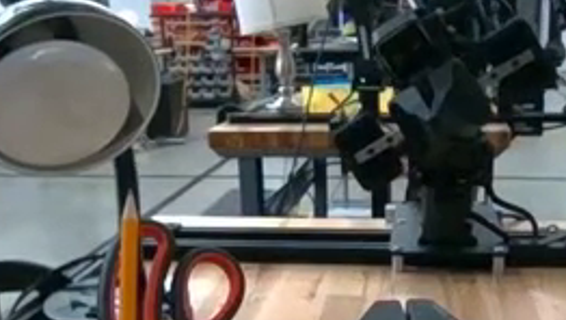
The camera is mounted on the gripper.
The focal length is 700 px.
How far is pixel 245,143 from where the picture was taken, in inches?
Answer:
72.2
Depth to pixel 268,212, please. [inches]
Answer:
80.1
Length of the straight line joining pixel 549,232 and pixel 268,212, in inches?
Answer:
52.4
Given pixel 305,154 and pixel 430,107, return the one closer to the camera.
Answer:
pixel 430,107
